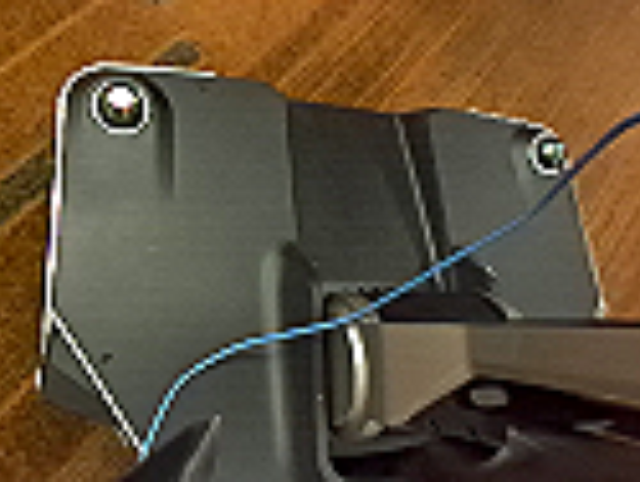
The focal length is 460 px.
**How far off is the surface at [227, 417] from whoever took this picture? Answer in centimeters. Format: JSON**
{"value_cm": 39.2}

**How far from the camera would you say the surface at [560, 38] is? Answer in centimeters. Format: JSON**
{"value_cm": 111.7}

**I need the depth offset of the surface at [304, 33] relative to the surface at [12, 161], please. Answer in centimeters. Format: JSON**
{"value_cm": 22.4}

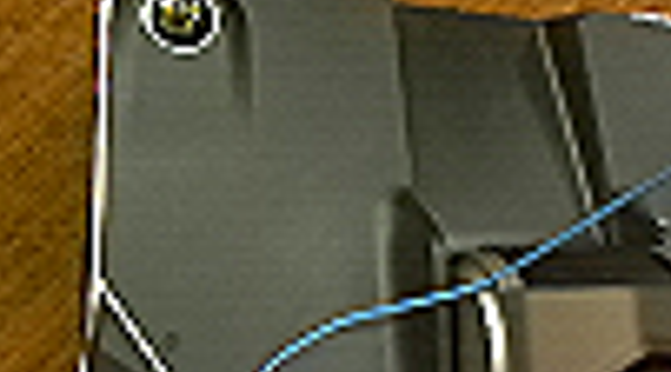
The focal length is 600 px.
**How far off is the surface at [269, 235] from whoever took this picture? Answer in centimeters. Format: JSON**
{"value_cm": 43.2}

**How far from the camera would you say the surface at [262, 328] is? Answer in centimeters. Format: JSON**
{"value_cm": 41.2}

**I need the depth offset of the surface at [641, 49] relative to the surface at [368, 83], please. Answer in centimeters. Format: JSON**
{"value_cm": 9.5}

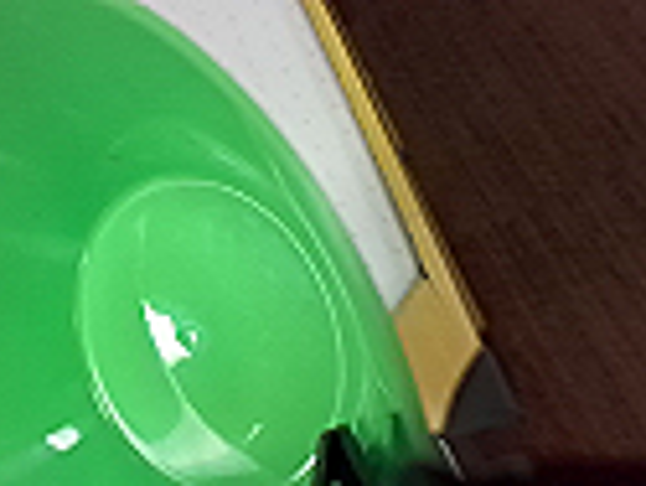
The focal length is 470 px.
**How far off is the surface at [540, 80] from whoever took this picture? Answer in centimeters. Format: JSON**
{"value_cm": 88.1}

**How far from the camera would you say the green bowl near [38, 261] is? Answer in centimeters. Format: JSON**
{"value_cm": 17.1}

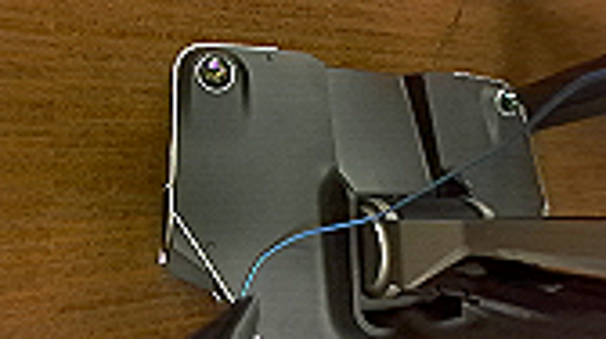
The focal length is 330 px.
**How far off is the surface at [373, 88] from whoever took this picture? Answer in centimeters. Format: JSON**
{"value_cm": 58.8}

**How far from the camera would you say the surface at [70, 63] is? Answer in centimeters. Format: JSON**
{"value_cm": 65.9}

